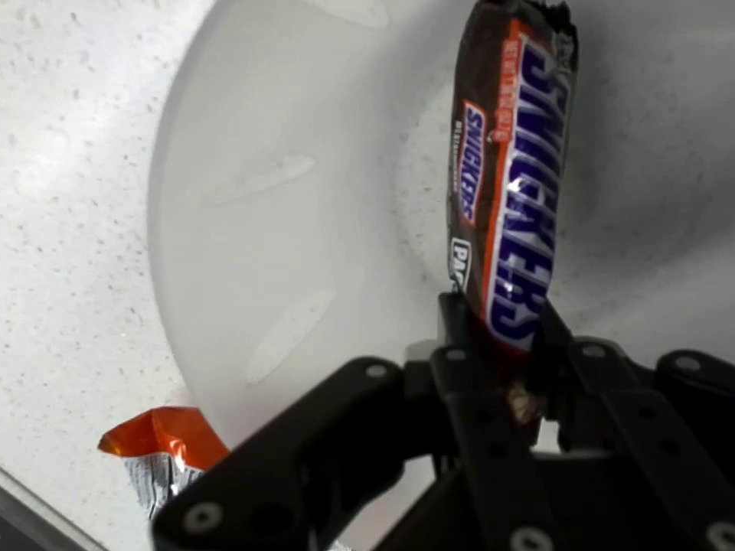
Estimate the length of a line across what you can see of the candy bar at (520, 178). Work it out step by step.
True size ≈ 3.0 cm
Endpoints: (449, 170), (560, 183)
Size in pixels = sqrt((560 - 449)^2 + (183 - 170)^2) = 112 px
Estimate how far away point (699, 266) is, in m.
0.20
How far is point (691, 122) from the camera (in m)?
0.18
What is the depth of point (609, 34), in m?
0.17
